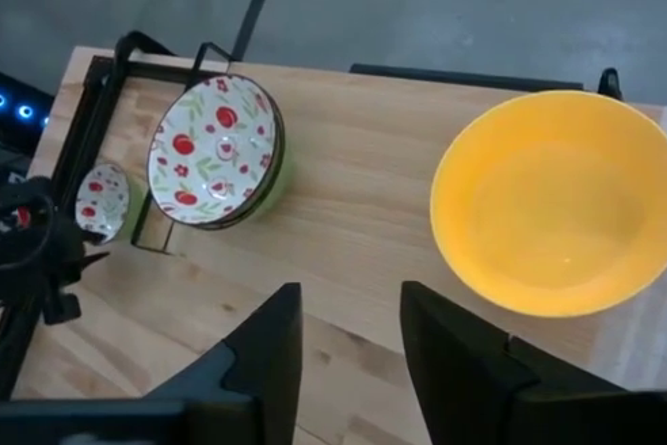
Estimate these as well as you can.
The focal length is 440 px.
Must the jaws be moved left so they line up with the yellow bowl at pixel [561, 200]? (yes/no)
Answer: no
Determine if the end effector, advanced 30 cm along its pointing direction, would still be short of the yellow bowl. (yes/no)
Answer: no
